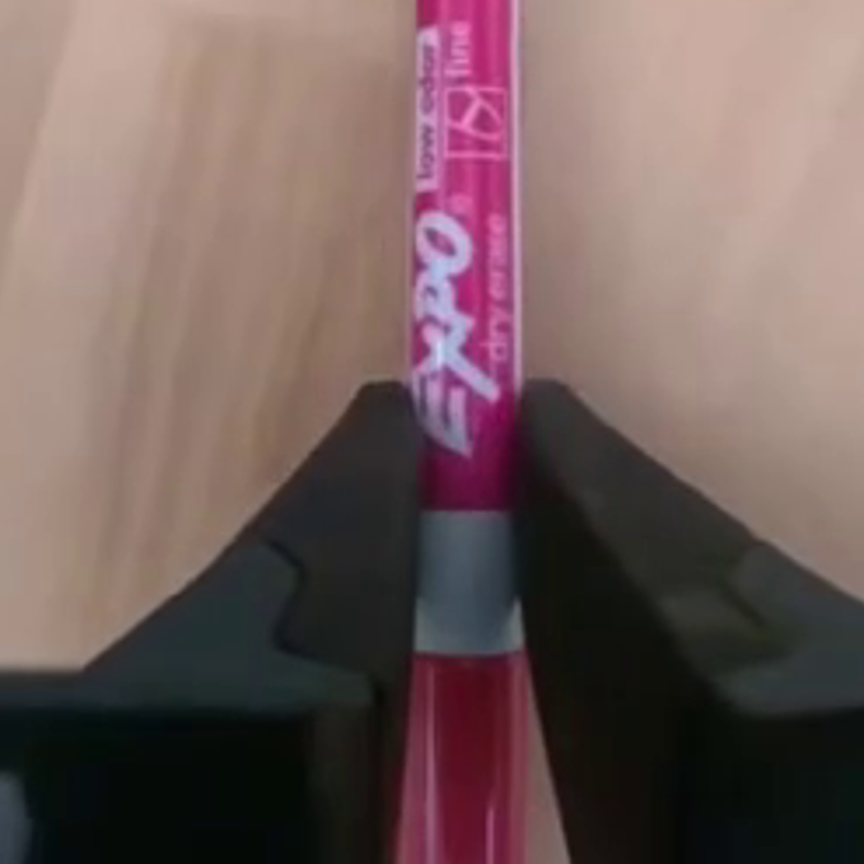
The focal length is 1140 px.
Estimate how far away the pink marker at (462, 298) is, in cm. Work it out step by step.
Actual size ≈ 1.0 cm
Endpoints: (412, 298), (520, 300)
Size in the image = √((520 - 412)² + (300 - 298)²) = 108 px
Depth = focal length · actual size / size in the image = 1140 · 1.0 / 108 = 10.6 cm
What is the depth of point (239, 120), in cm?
12.8
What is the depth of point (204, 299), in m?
0.127
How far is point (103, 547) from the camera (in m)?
0.126
